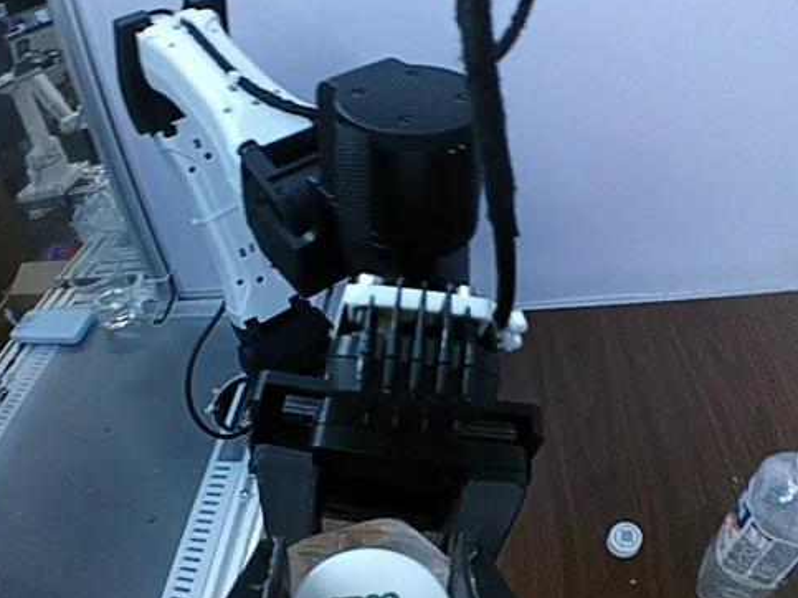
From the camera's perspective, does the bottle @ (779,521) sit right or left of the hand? right
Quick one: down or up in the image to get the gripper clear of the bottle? up
